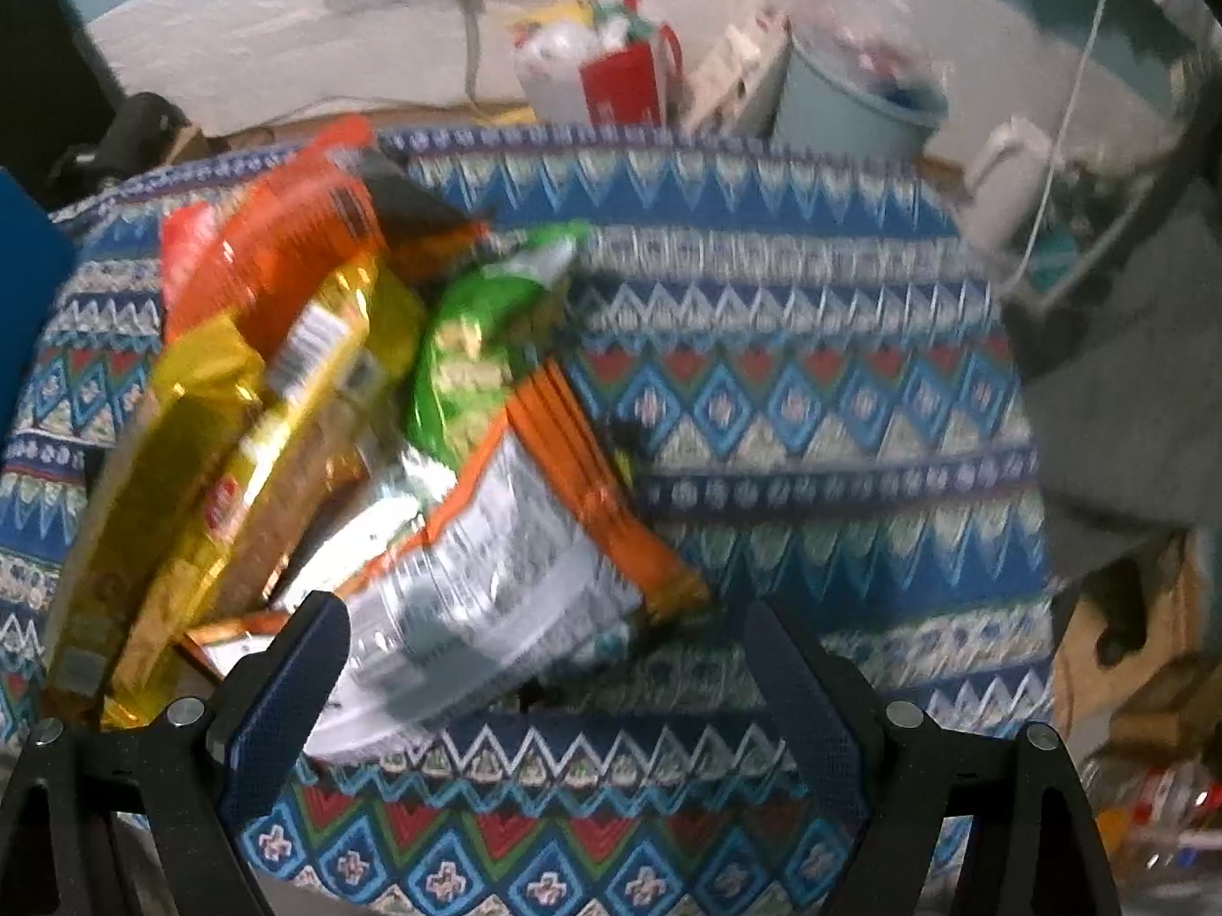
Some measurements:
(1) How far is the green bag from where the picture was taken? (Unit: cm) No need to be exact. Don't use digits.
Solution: twenty centimetres
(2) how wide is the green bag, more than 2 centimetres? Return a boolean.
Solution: true
